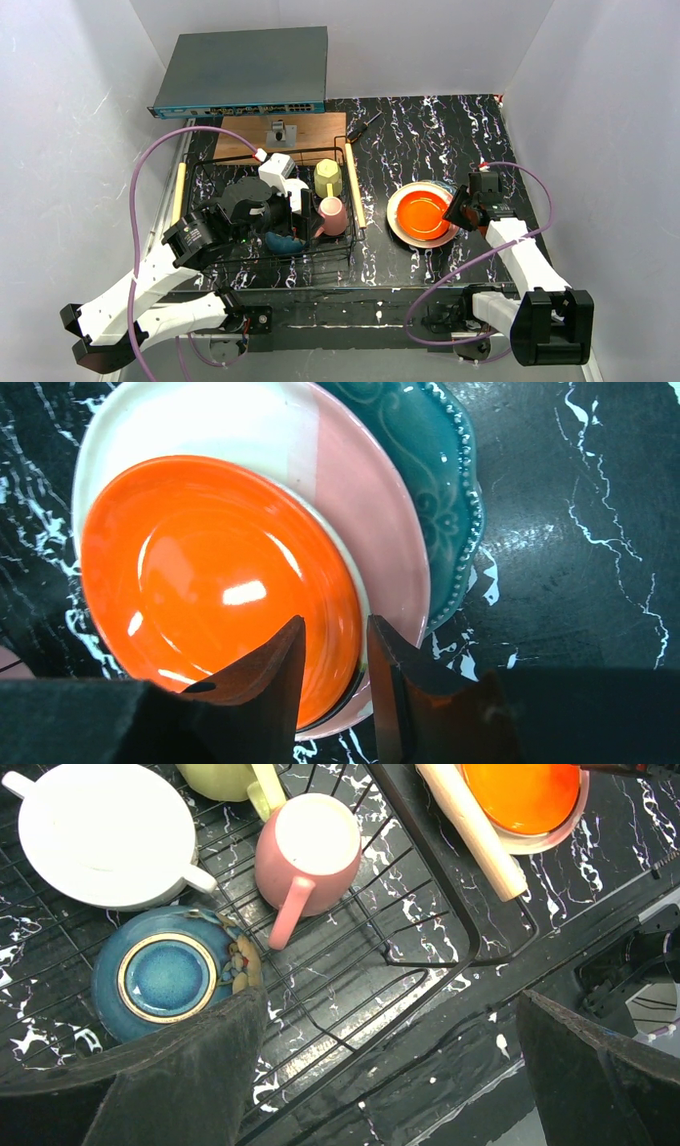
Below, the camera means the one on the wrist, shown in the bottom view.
(1) how far r the fingers from the pink mug at x=308, y=851
Use a full sentence.
Solution: The pink mug at x=308, y=851 sits 16.6 cm from the gripper's fingertips.
(2) In this wrist-cam shot, is the bowl at x=171, y=973 on the left or the right side of the fingers? Use a full sentence.
Solution: To reach the bowl at x=171, y=973, the hand has to go left.
(3) How much reach is still needed along the approach axis to get level with the white cup at x=102, y=832? Use a full sentence.
Solution: The forward offset of the white cup at x=102, y=832 from the gripper's fingertips along the tool axis is 16.4 cm.
(4) How far does the hand have to reach forward to get level with the bowl at x=171, y=973? Use a full sentence.
Solution: Projected onto the approach axis, the distance from the fingertips to the bowl at x=171, y=973 comes to 8.5 cm.
